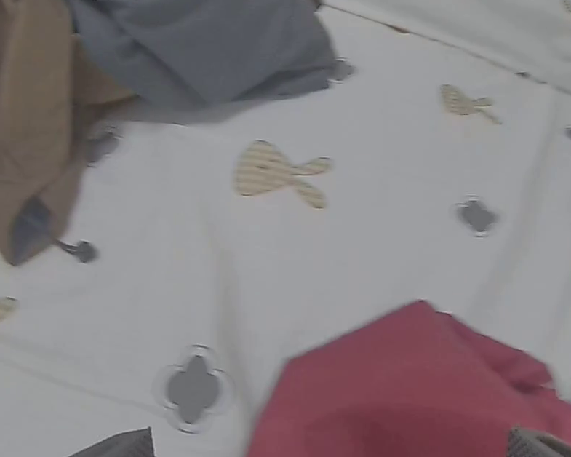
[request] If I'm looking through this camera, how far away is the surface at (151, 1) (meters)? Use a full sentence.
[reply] The camera is separated from the surface at (151, 1) by 0.240 meters.
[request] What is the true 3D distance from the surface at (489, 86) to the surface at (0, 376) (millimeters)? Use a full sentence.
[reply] The distance separating the surface at (489, 86) and the surface at (0, 376) is roughly 593 millimeters.
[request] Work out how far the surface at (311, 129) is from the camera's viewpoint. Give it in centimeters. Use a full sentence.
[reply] The surface at (311, 129) is at a depth of 35.1 centimeters.
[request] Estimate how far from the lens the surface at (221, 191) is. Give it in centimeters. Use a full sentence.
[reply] The distance between the lens and the surface at (221, 191) is 29.8 centimeters.
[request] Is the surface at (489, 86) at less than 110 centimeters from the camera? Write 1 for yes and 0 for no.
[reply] 1
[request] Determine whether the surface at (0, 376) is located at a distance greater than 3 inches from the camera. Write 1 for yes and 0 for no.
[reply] 1
